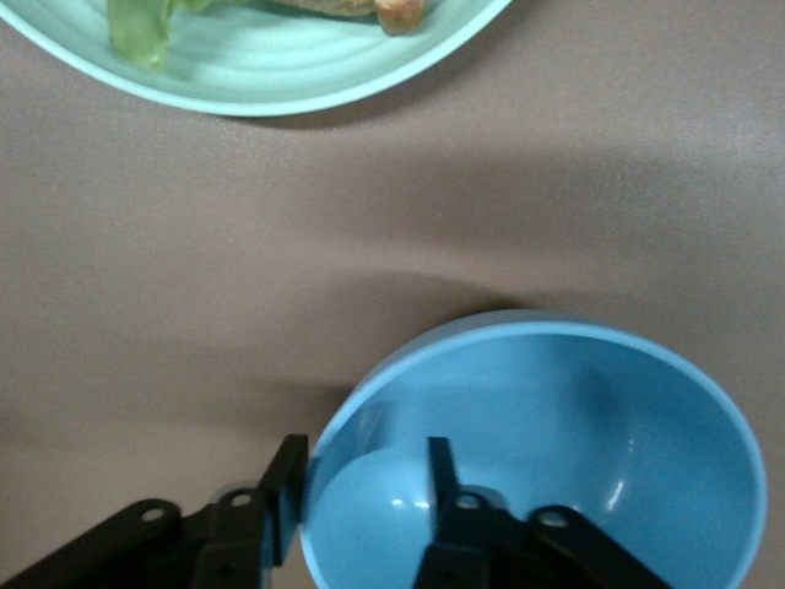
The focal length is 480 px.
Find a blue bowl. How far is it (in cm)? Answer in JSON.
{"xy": [568, 411], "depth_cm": 18.1}
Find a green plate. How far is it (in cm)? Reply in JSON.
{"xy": [258, 58], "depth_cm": 14.4}
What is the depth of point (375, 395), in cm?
17.6
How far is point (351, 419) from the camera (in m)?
0.170
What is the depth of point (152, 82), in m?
0.134
